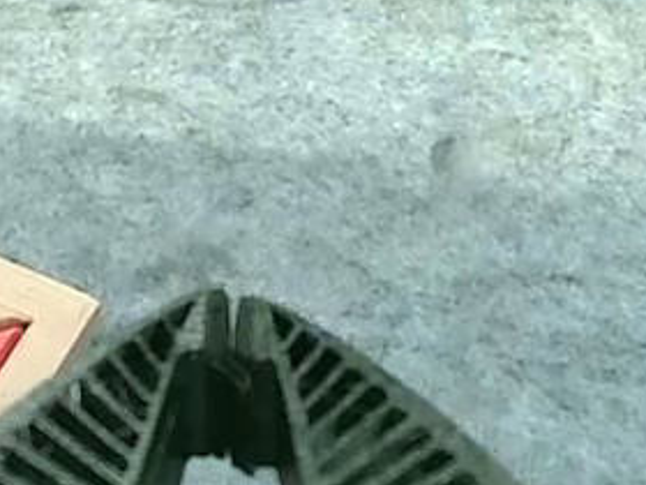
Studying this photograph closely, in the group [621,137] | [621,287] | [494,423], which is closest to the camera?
[494,423]

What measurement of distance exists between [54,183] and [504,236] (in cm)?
10.0

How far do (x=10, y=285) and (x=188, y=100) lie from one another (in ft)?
0.217

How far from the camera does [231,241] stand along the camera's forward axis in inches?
8.81

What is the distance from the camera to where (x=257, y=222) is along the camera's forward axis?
227 millimetres

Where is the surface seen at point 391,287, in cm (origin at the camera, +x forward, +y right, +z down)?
(22.0, 1.4, 0.9)

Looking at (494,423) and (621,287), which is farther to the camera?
(621,287)

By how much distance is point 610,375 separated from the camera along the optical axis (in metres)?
0.213

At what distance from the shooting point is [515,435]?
8.04 inches

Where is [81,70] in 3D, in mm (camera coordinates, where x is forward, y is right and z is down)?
(249, -59, -42)

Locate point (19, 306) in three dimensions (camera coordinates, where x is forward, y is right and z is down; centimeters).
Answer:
(20.1, -5.8, 1.2)

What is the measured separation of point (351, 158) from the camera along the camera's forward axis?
0.239m

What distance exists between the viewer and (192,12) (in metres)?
0.263

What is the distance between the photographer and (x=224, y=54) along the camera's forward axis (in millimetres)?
256

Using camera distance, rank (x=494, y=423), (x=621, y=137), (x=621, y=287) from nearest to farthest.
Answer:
(x=494, y=423) → (x=621, y=287) → (x=621, y=137)

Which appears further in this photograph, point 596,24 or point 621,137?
point 596,24

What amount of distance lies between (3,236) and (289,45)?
0.086m

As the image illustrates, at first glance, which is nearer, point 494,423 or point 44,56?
point 494,423

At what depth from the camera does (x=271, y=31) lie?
26.2cm

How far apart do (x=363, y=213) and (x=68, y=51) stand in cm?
8.5

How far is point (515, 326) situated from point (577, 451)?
0.090 feet

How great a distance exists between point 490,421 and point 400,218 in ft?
0.161

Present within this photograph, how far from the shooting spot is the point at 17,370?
0.635 ft
